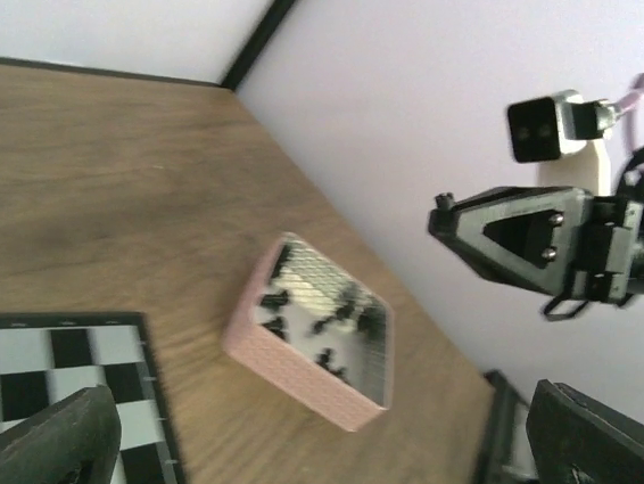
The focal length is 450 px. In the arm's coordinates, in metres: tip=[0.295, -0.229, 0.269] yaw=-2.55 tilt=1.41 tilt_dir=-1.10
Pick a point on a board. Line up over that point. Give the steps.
Board: at (16, 362)
Where the gripper would land: below the image
Offset right in the image ≈ -0.071 m
Offset up in the image ≈ 0.132 m
Image right, in the arm's axes = (cos(yaw), sin(yaw)) = (cos(-2.55), sin(-2.55)) = (-0.830, -0.558)
Image up, in the arm's axes = (-sin(yaw), cos(yaw)) = (0.558, -0.830)
Move = offset right × image right + offset up × image up = -0.071 × (-0.830, -0.558) + 0.132 × (0.558, -0.830) = (0.133, -0.070) m
New position = tip + move = (0.295, -0.229) + (0.133, -0.070) = (0.428, -0.299) m
Length of the move = √(0.133² + (-0.070)²) = 0.150 m
Lined up before the move (within 0.02 m)? 0.150 ≥ 0.02, so no
